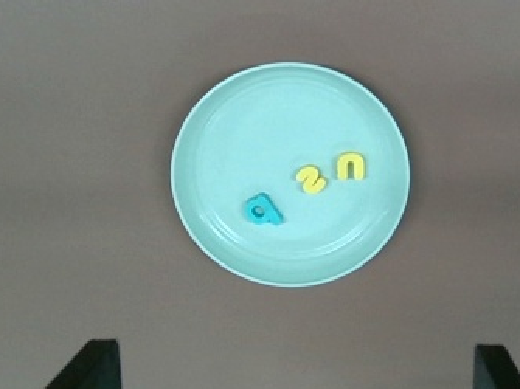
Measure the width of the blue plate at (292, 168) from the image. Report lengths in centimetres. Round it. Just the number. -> 20
